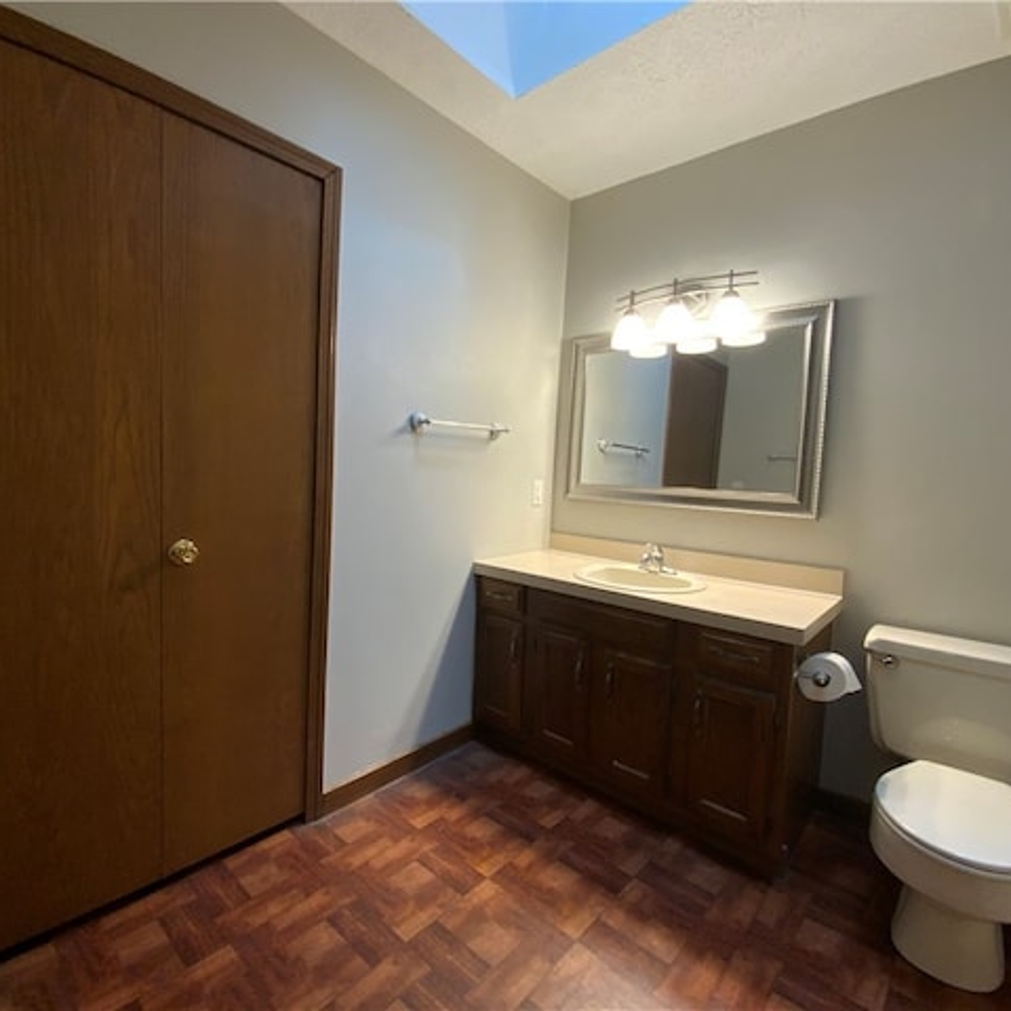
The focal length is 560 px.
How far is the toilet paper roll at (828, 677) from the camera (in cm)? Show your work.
Edge pixels: (794, 678), (859, 678)
Real span ≈ 18.5 cm
Apparent span = 859 - 794 = 65 px
Depth = focal length * real span / apparent span = 560 * 18.5 / 65 = 159.4 cm
